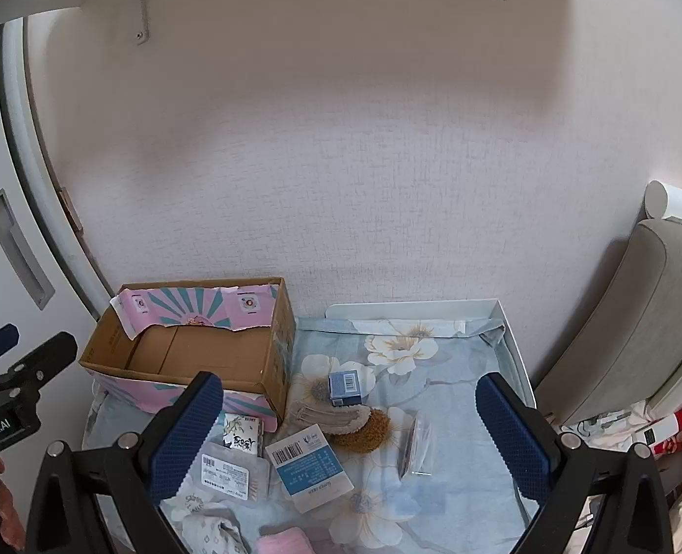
**does the small blue box at <346, 387> exceed 33 inches in distance from the camera
Write 1 for yes and 0 for no.**
0

**Is point <395, 401> more in the foreground than point <413, 170>? Write 1 for yes and 0 for no.**
0

**What's the camera depth reading for the small printed packet at <242, 433>?**
12 inches

**Give the pixel coordinates of the textured wall.**
<348, 176>

**Nearer to camera: point <204, 165>, or point <471, 247>?**
point <204, 165>

